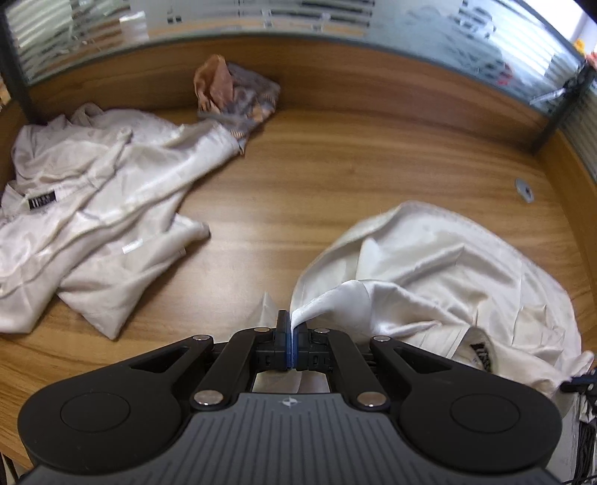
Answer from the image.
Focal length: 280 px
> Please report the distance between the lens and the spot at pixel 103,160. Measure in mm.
Roughly 337 mm.
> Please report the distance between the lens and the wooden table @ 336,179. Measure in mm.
Roughly 376 mm.
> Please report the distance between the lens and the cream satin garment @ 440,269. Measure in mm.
Roughly 326 mm.
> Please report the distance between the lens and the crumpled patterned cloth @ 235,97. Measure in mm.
Roughly 391 mm.
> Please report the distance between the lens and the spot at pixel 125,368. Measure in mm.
Roughly 64 mm.
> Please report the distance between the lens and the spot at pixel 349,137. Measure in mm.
Roughly 420 mm.
